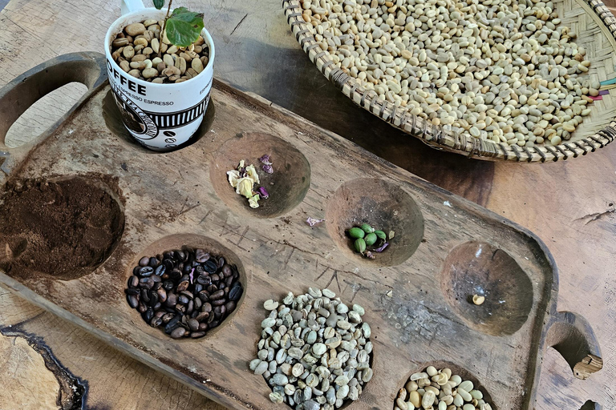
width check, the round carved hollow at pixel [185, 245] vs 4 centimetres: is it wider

yes

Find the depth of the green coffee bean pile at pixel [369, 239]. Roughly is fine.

59 centimetres

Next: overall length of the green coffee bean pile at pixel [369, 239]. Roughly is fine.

3 centimetres

